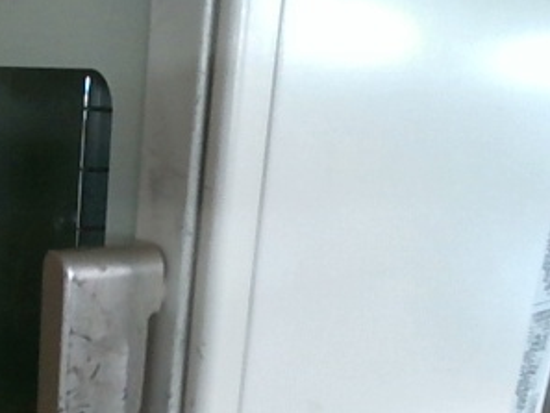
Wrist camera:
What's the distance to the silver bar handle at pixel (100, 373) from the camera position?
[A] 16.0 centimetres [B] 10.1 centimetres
[A]
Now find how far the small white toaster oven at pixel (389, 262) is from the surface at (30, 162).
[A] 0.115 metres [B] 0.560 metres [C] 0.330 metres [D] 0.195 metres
[A]
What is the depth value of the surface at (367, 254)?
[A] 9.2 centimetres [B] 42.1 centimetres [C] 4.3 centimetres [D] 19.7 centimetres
[D]
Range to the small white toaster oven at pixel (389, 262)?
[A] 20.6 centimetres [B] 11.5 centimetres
[A]
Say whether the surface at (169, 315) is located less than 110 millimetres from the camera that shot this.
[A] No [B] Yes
[A]
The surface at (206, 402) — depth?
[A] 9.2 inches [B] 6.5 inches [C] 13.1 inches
[B]
